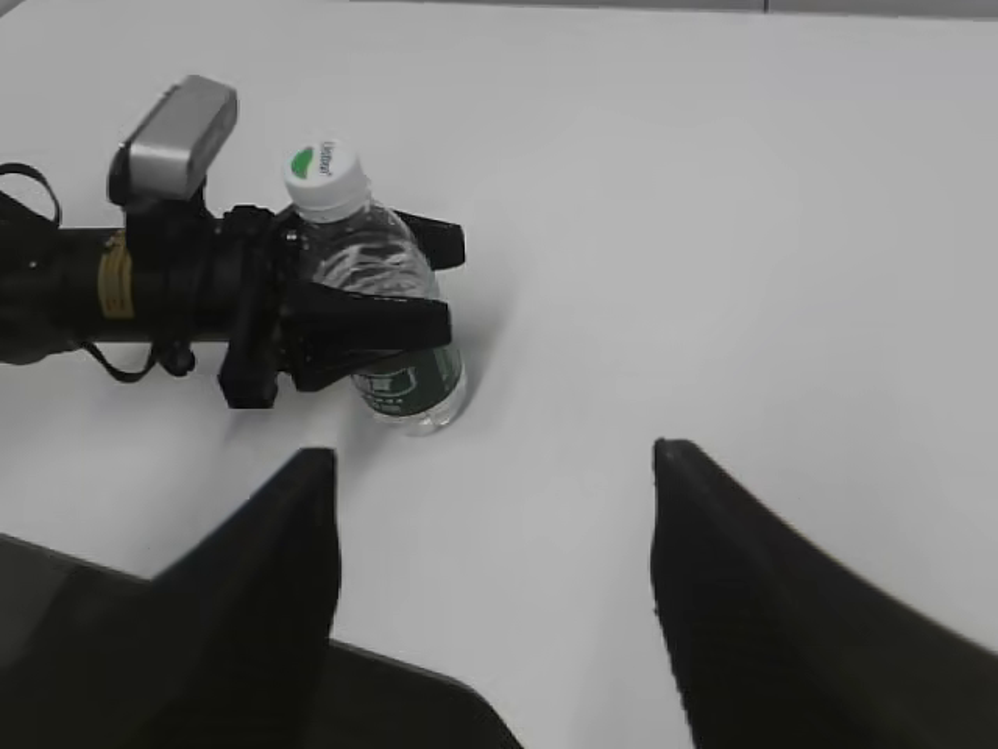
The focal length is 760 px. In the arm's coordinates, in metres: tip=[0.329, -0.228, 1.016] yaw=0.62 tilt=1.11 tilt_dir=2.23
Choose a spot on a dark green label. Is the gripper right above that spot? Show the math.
Dark green label: pixel (407, 381)
Spot straight below the gripper: below the picture
Error right in the picture ≈ -0.055 m
Error up in the picture ≈ 0.167 m
Picture right, in the arm's axes = (cos(yaw), sin(yaw)) = (cos(0.62), sin(0.62)) = (0.814, 0.581)
Picture up, in the arm's axes = (-sin(yaw), cos(yaw)) = (-0.581, 0.814)
Move = error right × picture right + error up × picture up = -0.055 × (0.814, 0.581) + 0.167 × (-0.581, 0.814) = (-0.142, 0.104) m
New position = tip + move = (0.329, -0.228) + (-0.142, 0.104) = (0.187, -0.124) m
Length of the move = √((-0.142)² + 0.104²) = 0.176 m
Lined up (within 0.02 m)? 0.176 ≥ 0.02, so no
